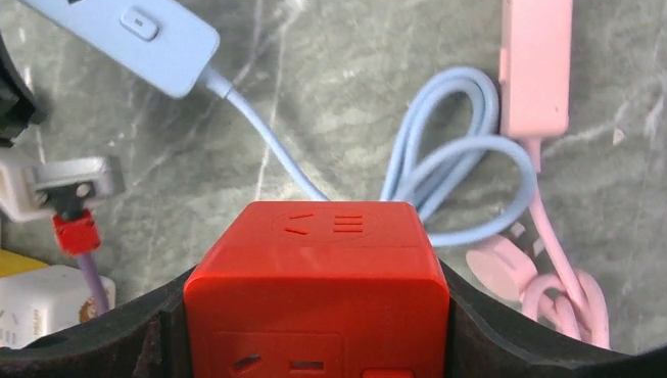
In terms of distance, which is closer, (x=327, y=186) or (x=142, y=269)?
(x=327, y=186)

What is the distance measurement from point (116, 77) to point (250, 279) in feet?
0.965

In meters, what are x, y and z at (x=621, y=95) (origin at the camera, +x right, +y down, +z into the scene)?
(0.155, -0.050, 0.235)

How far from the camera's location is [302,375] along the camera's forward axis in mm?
97

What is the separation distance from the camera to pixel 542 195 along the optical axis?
0.818 ft

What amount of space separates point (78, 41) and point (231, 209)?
0.580ft

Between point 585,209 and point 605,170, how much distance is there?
0.024 metres

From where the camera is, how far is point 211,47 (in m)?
0.246

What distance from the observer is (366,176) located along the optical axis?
0.279 m

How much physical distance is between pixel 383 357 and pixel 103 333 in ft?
0.181

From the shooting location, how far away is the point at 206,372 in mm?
96

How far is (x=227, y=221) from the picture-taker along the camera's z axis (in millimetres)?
310

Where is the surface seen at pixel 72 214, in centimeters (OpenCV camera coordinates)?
(-13.2, 1.3, 22.5)

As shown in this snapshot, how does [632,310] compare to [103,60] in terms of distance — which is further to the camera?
[103,60]

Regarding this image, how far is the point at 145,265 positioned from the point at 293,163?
0.148 m

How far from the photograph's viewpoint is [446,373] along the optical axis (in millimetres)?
94

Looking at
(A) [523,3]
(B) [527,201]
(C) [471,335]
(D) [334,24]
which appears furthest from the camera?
(D) [334,24]

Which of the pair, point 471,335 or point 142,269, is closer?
point 471,335

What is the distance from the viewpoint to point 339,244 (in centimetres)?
10.8

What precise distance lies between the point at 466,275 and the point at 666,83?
14.8 centimetres

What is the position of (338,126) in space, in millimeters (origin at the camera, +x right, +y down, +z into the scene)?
(3, -40, 282)

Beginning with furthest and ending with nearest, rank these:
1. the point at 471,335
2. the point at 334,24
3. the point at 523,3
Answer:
the point at 334,24 > the point at 523,3 > the point at 471,335

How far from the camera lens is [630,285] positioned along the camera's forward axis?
0.782 feet
